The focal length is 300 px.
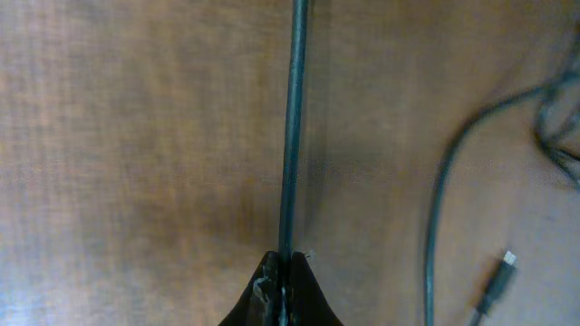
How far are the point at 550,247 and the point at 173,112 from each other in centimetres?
26.9

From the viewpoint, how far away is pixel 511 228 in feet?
0.591

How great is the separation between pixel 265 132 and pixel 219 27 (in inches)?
1.31

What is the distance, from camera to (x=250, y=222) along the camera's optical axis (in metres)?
0.101

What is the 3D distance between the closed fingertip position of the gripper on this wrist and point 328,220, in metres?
0.028

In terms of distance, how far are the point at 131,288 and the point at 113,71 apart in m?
0.063

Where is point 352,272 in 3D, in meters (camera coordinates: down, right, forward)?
(0.047, 0.027, 0.128)

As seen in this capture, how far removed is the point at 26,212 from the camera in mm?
72

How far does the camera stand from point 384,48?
4.25 inches

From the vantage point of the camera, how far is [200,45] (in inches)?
3.20

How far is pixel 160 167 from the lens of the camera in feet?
0.276

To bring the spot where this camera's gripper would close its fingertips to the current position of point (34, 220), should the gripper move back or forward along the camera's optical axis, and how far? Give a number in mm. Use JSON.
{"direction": "back", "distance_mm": 22}

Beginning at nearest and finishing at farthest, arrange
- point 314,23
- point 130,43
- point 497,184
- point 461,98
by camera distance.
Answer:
point 130,43 → point 314,23 → point 461,98 → point 497,184

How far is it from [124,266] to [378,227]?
9.8cm

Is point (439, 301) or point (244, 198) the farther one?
point (439, 301)

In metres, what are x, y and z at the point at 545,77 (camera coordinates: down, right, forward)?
(-0.046, 0.137, 0.157)

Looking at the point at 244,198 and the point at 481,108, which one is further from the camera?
the point at 481,108

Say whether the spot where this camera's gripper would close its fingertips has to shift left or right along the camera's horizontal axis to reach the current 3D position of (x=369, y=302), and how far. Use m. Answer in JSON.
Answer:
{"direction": "right", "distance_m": 0.038}

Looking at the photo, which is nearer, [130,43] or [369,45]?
[130,43]

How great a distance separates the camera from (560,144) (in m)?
0.181

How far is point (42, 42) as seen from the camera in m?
0.066

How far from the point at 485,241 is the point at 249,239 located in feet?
0.481

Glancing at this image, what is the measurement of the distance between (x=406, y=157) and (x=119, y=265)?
11.3 cm

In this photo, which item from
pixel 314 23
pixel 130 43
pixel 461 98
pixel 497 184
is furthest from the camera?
pixel 497 184

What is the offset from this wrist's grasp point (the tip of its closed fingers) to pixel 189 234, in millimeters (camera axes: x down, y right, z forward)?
(-11, -31, -3)

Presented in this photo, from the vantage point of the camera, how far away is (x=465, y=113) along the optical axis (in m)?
0.136

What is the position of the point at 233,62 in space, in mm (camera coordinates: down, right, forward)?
(-30, -17, 86)
